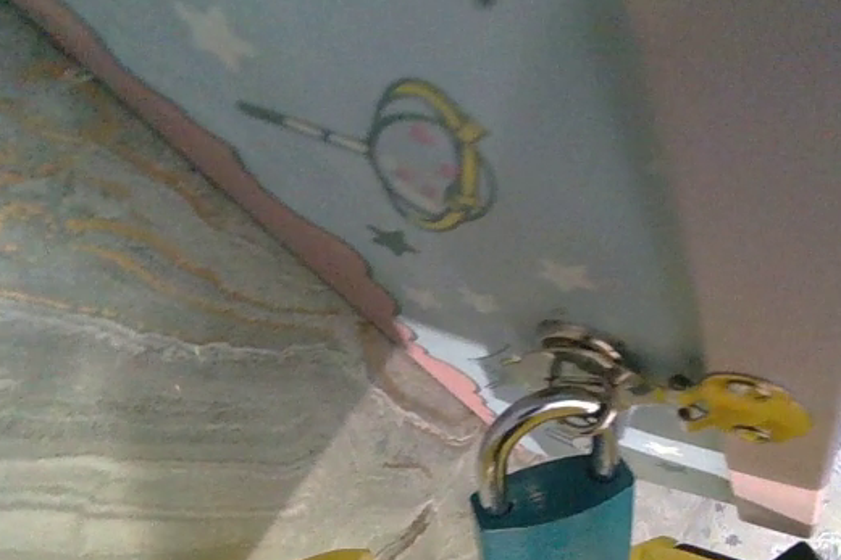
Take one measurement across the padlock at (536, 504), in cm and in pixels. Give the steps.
Physical size ≈ 2.4 cm
Opposite edges: (474, 514), (632, 491)
Apparent size = √((632 - 474)² + (514 - 491)²) = 160 px
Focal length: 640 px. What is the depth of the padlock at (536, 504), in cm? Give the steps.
Distance from the camera = focal length · physical size / apparent size = 640 · 2.4 / 160 = 9.6 cm
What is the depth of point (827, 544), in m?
0.57
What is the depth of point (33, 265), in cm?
6.5
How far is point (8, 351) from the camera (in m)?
0.06
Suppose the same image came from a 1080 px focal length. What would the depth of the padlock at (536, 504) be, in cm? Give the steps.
Distance from the camera = focal length · physical size / apparent size = 1080 · 2.4 / 160 = 16.2 cm
